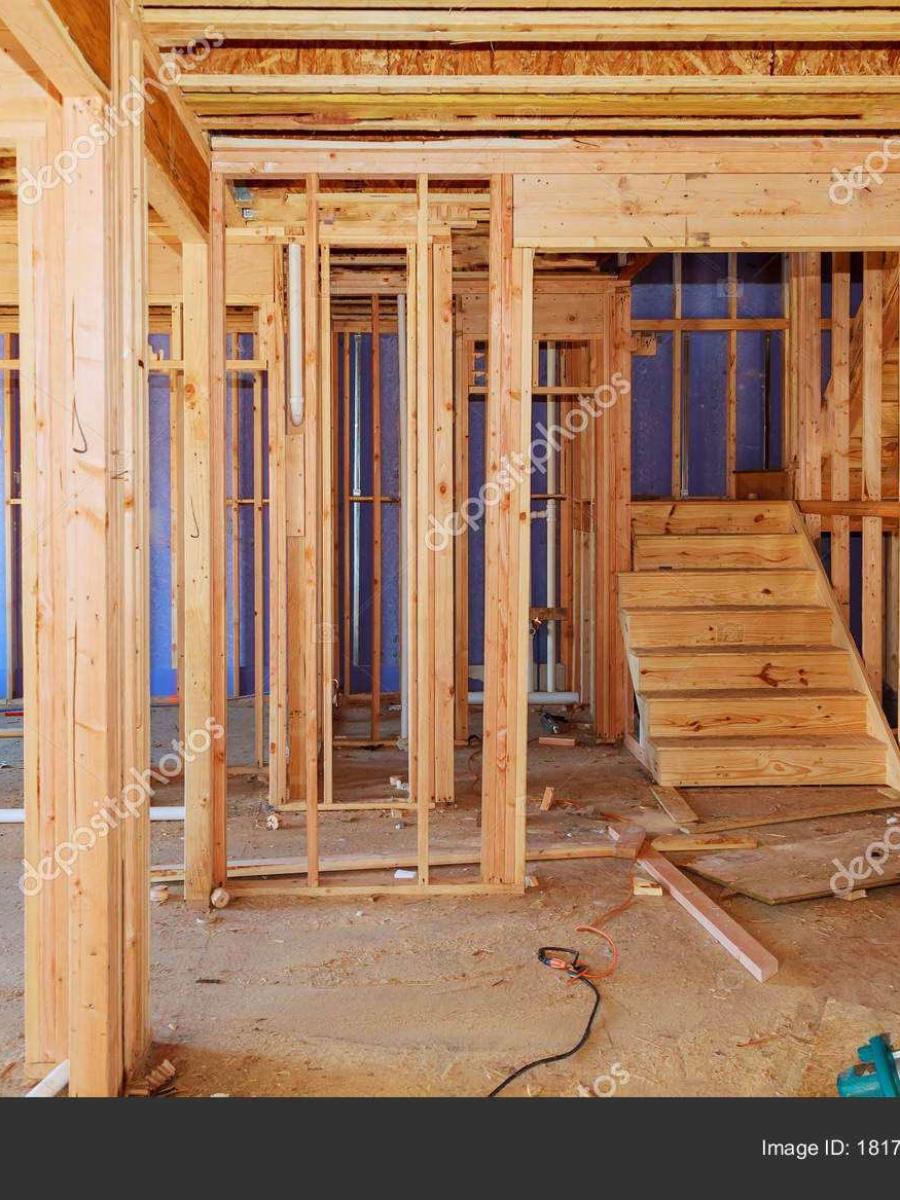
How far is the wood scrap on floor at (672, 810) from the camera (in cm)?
533.6
